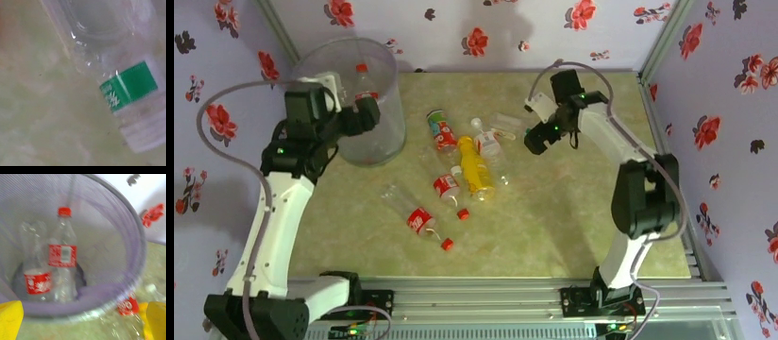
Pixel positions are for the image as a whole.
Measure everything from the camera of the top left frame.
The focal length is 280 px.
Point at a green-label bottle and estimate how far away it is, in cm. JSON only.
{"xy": [108, 41], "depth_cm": 16.0}
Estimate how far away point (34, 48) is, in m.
0.20
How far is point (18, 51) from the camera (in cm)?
20.3
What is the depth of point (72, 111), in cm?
20.7
